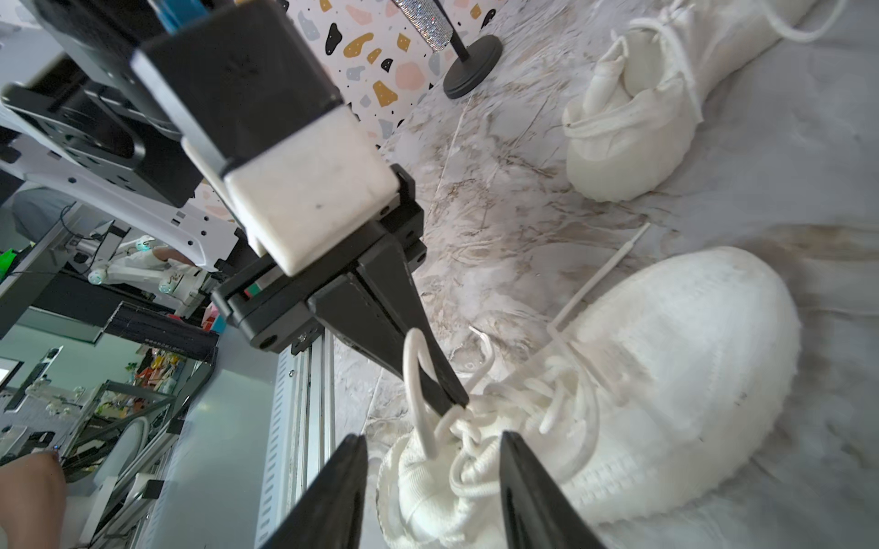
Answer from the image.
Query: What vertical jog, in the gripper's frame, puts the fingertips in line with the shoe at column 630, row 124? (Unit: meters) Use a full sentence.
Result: The gripper's vertical error to the shoe at column 630, row 124, expressed in its own frame, is 0.08 meters up.
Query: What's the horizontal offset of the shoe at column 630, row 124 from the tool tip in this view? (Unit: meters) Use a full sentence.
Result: The TCP must translate sideways to align with the shoe at column 630, row 124, by 0.12 meters right.
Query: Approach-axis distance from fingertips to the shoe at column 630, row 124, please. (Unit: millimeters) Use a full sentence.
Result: In the pointing direction, the distance still to close between the jaws and the shoe at column 630, row 124 is 150 millimeters.
